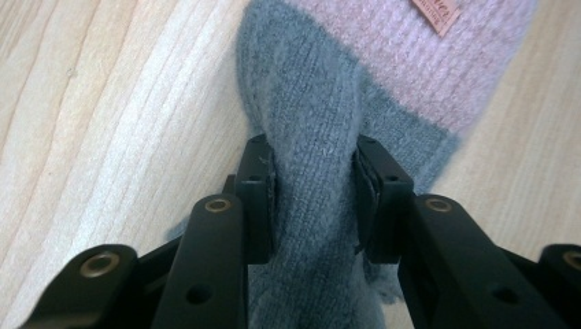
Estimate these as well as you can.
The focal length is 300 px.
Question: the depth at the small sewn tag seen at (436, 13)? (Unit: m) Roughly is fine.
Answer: Looks like 0.11 metres.

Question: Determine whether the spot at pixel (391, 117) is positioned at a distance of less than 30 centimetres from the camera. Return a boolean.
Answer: true

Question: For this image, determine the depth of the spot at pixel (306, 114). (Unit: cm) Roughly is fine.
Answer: 9 centimetres, roughly.

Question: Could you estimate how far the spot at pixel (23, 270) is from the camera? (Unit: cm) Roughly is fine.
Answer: I'd say 11 centimetres.

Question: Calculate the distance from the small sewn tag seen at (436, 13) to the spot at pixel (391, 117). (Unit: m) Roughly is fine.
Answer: I get 0.04 metres.

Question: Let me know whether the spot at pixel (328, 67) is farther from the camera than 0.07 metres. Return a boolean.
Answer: true

